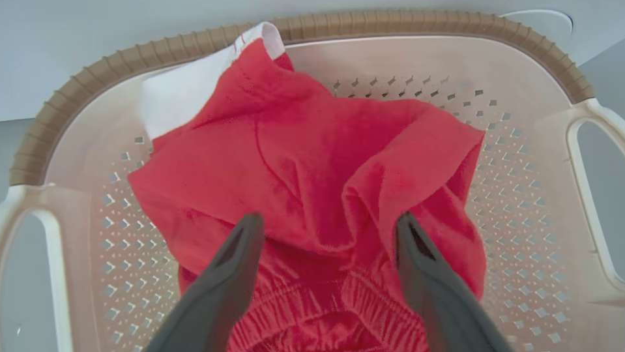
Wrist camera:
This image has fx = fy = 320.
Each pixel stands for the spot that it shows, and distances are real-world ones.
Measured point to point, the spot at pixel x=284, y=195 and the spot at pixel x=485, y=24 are 5 inches apart.
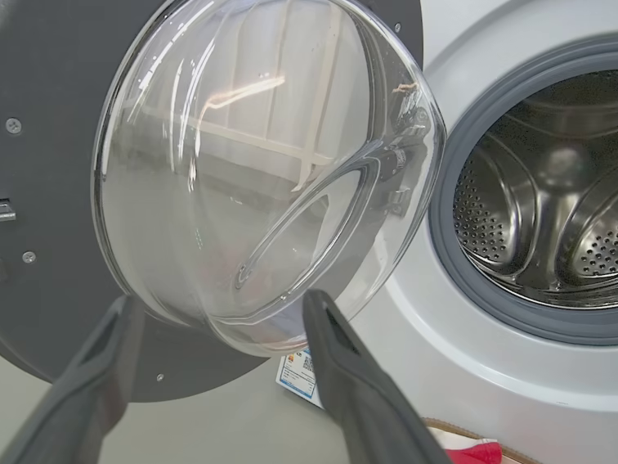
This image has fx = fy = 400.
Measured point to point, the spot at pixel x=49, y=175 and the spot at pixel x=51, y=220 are 1 inch apart.
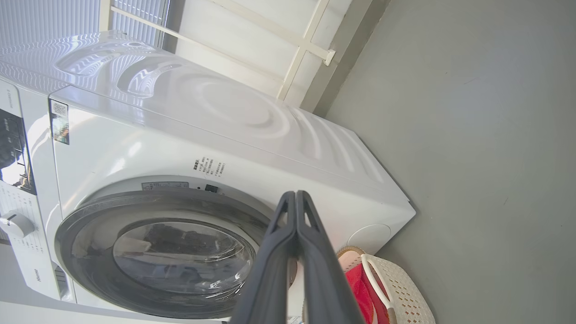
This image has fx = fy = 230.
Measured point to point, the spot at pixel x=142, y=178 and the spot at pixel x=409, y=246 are 21 inches apart.
